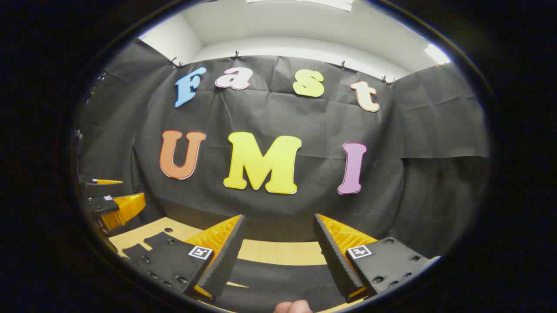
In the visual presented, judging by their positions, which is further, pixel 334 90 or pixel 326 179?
pixel 334 90

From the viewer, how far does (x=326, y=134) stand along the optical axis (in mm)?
693

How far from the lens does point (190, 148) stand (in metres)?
0.594

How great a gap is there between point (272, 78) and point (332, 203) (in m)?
0.887

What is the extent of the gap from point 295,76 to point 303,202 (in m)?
0.849

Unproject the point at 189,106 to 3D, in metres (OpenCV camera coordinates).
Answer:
(-0.496, -0.335, 0.596)

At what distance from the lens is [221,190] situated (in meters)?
0.607

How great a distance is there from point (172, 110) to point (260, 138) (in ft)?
1.832

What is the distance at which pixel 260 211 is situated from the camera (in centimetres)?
61.2

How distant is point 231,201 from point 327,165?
50.7 cm

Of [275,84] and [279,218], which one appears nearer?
[279,218]

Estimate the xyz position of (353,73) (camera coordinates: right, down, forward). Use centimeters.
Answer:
(59.7, -80.0, 79.5)

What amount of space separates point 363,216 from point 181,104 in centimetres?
130.2

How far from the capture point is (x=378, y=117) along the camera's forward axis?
0.729m

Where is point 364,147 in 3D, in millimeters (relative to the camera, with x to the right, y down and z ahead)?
(494, -83, 694)

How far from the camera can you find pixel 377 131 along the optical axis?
0.710 m

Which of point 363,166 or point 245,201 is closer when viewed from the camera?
point 245,201

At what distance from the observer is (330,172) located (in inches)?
25.78

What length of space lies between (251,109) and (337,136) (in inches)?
19.27

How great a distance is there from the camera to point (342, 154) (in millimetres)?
678

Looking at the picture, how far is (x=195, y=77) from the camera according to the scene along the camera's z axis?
0.603 m
